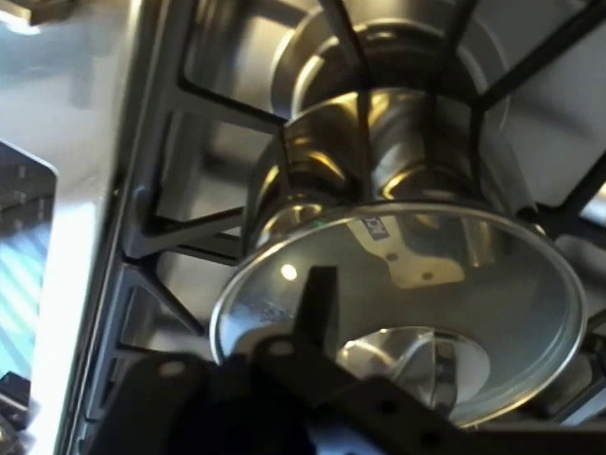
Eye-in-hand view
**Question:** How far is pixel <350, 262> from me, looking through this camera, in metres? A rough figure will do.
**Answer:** 0.27 m

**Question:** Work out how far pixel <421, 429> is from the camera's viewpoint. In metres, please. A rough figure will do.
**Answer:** 0.09 m

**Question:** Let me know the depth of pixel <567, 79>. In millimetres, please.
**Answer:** 342 mm

